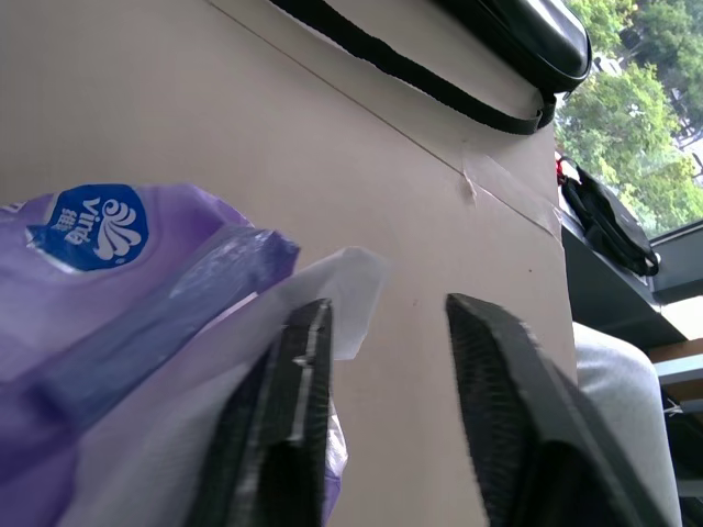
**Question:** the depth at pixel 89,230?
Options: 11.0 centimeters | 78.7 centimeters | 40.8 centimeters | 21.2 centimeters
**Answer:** 11.0 centimeters

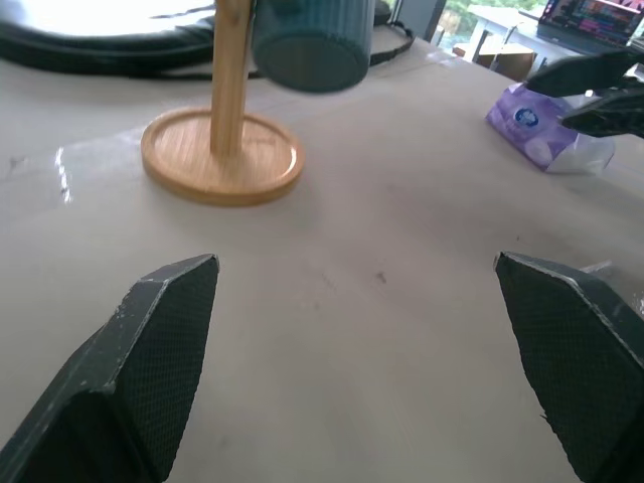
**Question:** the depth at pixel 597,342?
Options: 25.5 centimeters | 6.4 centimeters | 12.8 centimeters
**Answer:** 6.4 centimeters

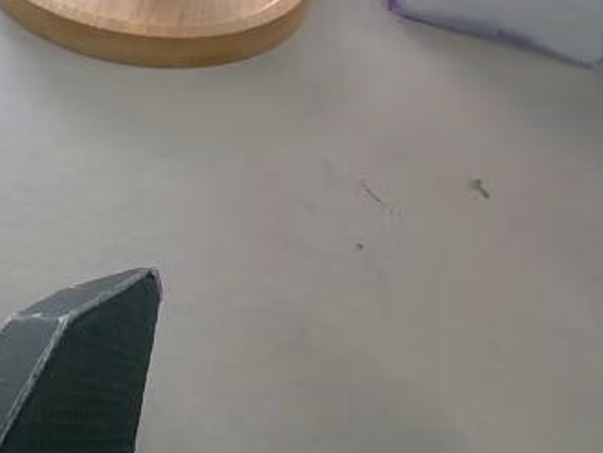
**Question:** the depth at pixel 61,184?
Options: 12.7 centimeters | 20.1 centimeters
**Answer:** 20.1 centimeters

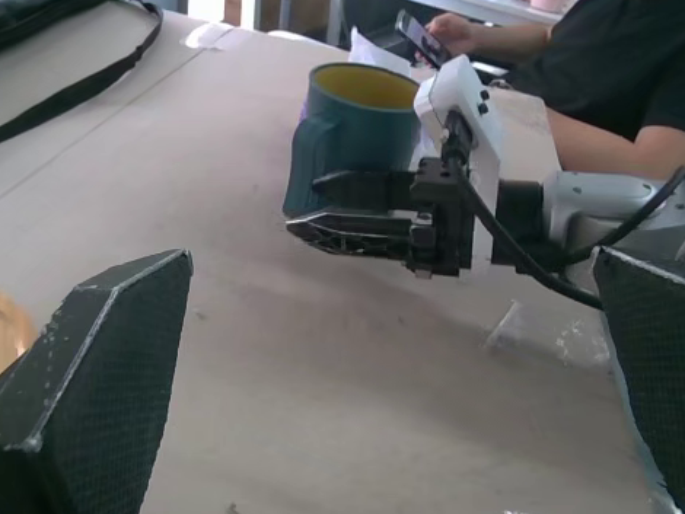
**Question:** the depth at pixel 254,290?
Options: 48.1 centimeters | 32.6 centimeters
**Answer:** 32.6 centimeters

